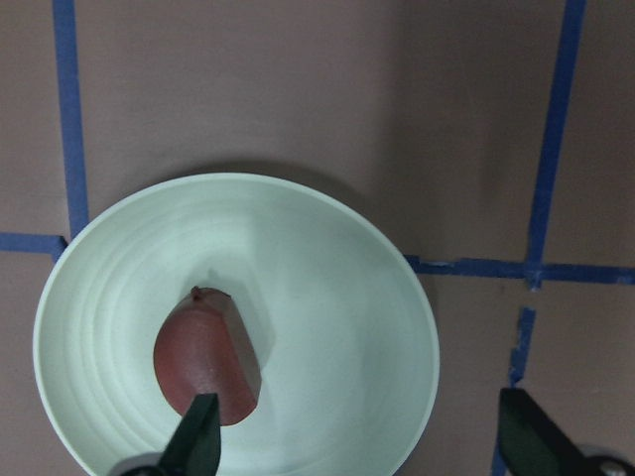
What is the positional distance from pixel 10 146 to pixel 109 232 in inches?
2.69

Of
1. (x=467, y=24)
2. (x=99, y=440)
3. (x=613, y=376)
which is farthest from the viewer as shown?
(x=613, y=376)

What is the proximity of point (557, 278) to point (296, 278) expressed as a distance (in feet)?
0.47

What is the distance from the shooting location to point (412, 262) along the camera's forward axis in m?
0.25

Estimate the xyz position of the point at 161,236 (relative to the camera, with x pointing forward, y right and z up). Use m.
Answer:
(0.230, -0.080, 0.002)

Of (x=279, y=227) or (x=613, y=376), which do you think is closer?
(x=279, y=227)

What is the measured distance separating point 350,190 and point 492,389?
5.65 inches

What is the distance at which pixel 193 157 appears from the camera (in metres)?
0.23

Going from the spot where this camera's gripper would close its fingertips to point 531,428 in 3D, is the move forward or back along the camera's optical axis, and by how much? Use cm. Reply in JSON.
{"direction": "back", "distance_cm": 3.8}

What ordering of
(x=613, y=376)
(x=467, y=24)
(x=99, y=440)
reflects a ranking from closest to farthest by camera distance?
1. (x=467, y=24)
2. (x=99, y=440)
3. (x=613, y=376)

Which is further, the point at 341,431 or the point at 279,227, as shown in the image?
the point at 341,431

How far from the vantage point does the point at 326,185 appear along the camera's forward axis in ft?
0.77

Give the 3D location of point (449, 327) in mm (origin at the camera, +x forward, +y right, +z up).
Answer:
(256, 72, -49)

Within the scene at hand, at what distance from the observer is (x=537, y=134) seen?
0.760 feet

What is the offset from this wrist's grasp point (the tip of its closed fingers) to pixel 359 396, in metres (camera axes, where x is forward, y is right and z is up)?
(0.096, 0.010, -0.030)

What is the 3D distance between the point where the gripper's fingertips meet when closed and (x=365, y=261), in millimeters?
85

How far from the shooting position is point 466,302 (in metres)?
0.25

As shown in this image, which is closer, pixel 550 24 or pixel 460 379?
pixel 550 24

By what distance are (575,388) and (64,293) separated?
0.28 m

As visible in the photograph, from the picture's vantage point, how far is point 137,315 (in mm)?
243

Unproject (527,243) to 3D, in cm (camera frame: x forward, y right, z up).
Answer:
(24.6, 11.1, -0.2)

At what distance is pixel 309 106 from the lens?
0.737 feet

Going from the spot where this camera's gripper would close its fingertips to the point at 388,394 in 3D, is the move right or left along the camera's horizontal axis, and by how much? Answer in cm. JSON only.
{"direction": "right", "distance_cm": 2.5}

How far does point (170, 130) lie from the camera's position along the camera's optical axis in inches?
8.86

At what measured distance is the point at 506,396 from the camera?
14.1 centimetres

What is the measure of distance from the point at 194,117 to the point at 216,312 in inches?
3.74

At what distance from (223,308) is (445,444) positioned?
16.1cm
